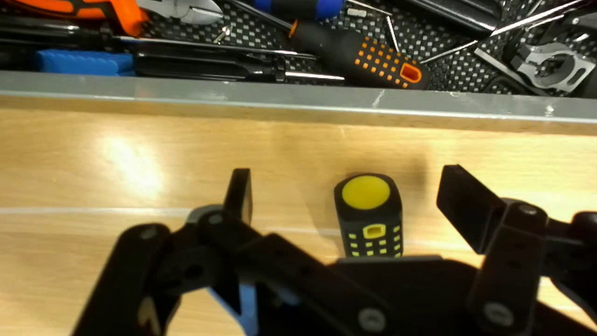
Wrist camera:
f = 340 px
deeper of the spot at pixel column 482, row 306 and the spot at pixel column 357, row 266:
the spot at pixel column 357, row 266
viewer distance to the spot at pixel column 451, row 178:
15.1 cm
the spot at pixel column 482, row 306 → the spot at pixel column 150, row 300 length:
7.2 cm
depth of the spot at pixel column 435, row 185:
19.8 cm
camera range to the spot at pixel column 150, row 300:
7.9 cm
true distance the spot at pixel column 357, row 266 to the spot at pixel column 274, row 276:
2.5 cm
